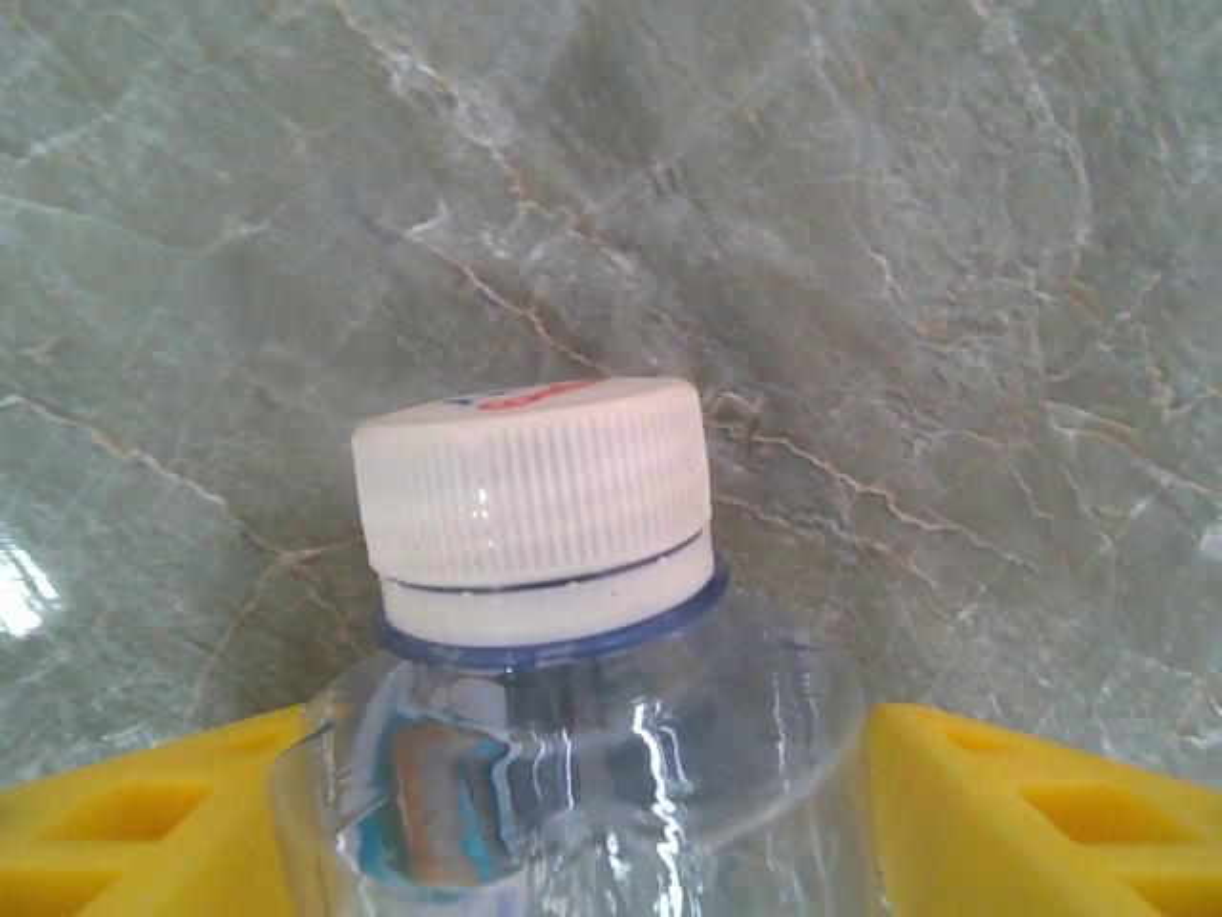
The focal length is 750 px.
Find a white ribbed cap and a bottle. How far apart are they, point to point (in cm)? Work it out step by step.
White ribbed cap: pixel (566, 478), depth ≈ 6.9 cm
Bottle: pixel (583, 730), depth ≈ 7.2 cm
Gap in the image plane ≈ 2.4 cm
Depth gap = 7.2 - 6.9 = 0.3 cm
Distance = √(gap in the image plane² + depth gap²) = √(2.4² + 0.3²) = 2.4 cm
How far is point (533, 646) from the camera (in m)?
0.072
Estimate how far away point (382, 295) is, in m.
0.093
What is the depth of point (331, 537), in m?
0.097
